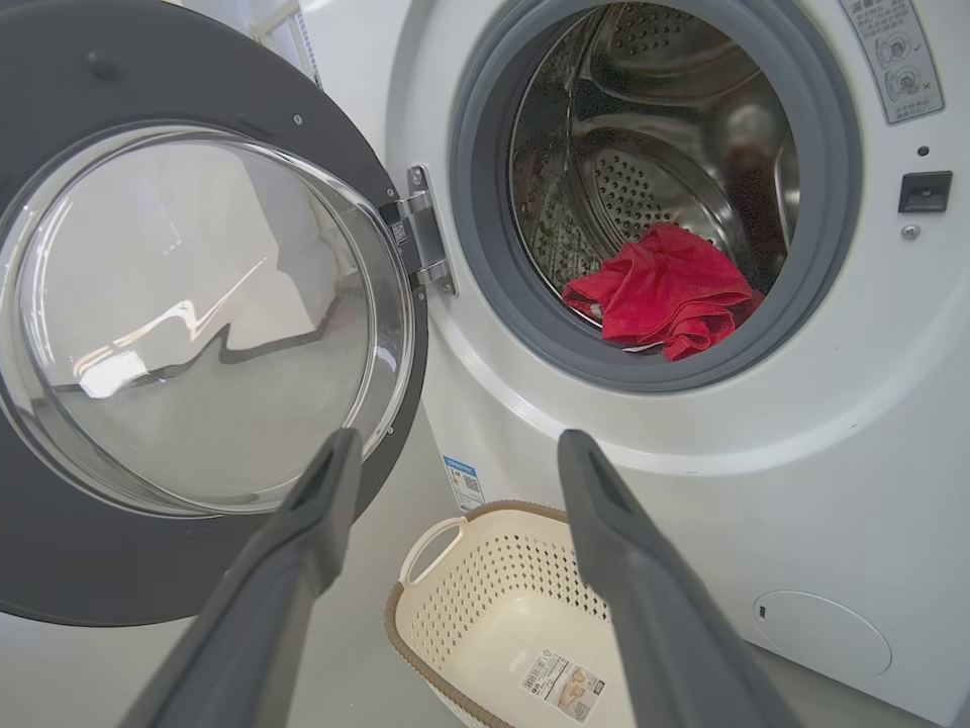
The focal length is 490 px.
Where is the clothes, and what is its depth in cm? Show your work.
Location: (666, 288)
Endpoints: (612, 343), (715, 246)
Span in pixels = sqrt((715 - 612)^2 + (343 - 246)^2) = 141 px
True span: about 12.9 cm
Depth = focal length * true span / span in pixels = 490 * 12.9 / 141 = 44.8 cm
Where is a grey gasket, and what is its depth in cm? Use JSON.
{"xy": [830, 263], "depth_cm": 28.1}
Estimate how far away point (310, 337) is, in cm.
43.1
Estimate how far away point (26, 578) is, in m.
0.275
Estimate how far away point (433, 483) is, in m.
0.814
